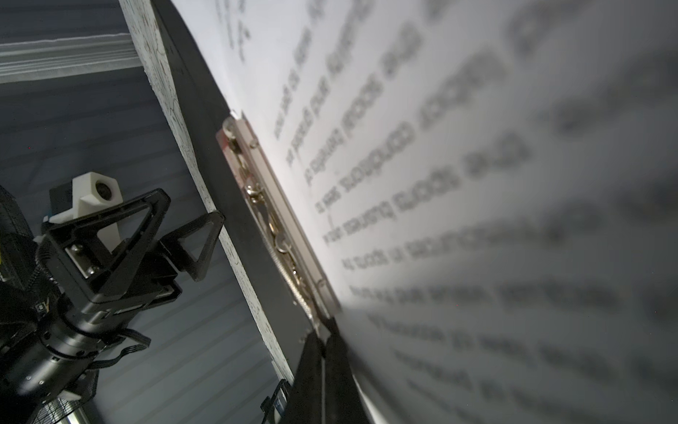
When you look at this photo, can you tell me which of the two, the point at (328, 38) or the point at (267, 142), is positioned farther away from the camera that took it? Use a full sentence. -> Looking at the point at (328, 38) and the point at (267, 142), the one further back is the point at (267, 142).
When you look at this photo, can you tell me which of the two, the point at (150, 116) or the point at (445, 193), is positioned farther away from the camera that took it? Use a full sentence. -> Looking at the point at (150, 116) and the point at (445, 193), the one further back is the point at (150, 116).
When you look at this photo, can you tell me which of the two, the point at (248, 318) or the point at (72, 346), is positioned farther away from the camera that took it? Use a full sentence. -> Looking at the point at (248, 318) and the point at (72, 346), the one further back is the point at (248, 318).
